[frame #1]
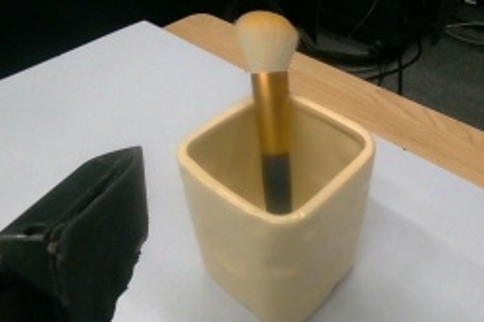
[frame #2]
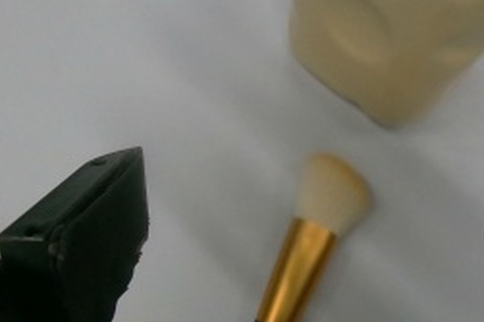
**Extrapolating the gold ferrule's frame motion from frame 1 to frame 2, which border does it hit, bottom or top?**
bottom

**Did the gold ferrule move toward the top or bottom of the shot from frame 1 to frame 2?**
bottom

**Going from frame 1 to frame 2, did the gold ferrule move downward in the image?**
yes

